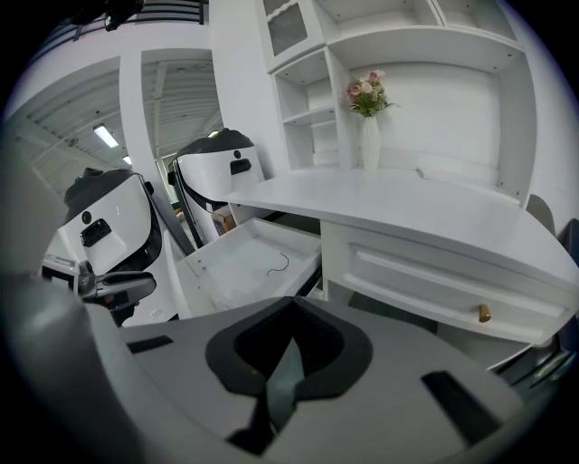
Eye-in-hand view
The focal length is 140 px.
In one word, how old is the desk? Unknown
Compute the depth of the surface at (308, 184) in camera coordinates. Measure in inches. A rough figure will do. 15 in.
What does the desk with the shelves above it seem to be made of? White-painted wood
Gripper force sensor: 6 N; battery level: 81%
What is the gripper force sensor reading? 6 N
Please report the distance between the lens and the open drawer at (244, 268). Measure in inches. A rough figure will do. 16 in.
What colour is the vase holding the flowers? White
